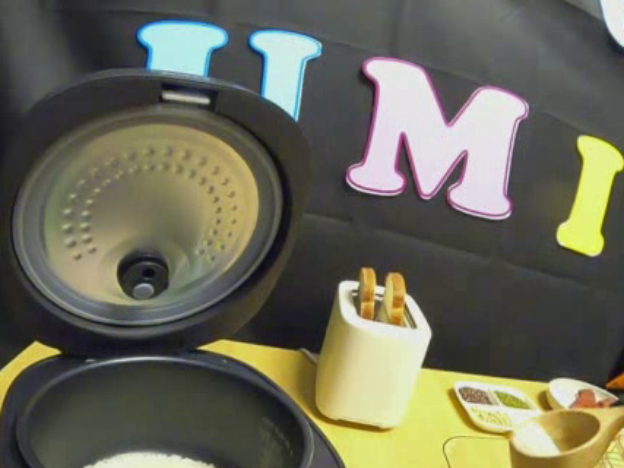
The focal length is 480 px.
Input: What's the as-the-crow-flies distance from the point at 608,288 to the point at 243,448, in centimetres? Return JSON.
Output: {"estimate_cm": 100.5}
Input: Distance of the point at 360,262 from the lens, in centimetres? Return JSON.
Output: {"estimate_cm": 88.3}
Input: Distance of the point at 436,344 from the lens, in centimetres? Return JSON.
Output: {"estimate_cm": 92.4}
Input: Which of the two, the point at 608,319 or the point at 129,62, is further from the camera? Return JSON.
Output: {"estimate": "point at 608,319"}
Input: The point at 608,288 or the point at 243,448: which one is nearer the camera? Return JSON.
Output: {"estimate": "point at 243,448"}
